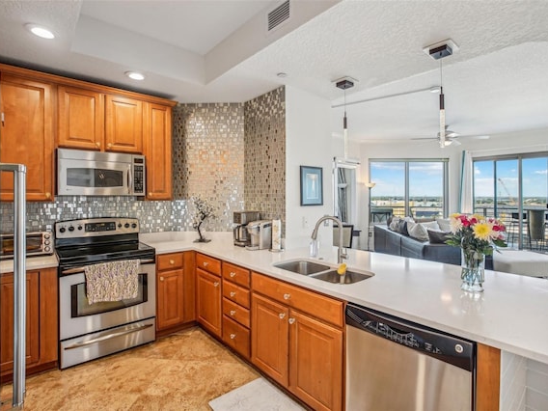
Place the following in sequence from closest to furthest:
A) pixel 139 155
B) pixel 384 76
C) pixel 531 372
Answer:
pixel 531 372
pixel 384 76
pixel 139 155

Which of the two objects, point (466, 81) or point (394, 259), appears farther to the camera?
point (466, 81)

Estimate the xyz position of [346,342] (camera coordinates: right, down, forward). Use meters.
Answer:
(0.40, 0.74, 1.65)

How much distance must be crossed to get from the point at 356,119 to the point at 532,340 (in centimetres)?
469

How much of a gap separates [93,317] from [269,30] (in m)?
2.61

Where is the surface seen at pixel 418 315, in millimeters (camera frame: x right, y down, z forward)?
(635, 481, 1330)

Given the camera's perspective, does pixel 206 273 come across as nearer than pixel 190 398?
No

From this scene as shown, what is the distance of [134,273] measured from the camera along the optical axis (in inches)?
105

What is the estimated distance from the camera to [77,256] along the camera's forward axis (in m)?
2.51

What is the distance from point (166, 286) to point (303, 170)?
5.73 ft

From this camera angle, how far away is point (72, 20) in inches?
77.4

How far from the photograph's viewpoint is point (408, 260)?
7.82 ft

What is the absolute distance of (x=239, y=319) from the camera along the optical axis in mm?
2497

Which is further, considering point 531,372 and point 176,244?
point 176,244

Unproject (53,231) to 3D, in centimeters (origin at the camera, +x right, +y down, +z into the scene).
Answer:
(-199, 23, 285)

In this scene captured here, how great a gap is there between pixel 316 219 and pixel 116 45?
239 cm

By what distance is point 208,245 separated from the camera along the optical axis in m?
3.19

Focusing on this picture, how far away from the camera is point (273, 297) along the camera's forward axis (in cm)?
213

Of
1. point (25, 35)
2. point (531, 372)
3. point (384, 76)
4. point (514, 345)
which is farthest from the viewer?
point (384, 76)

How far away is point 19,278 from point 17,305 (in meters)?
0.09

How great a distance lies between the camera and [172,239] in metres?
3.61

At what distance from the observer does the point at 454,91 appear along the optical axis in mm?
3824

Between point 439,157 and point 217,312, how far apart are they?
6883 mm
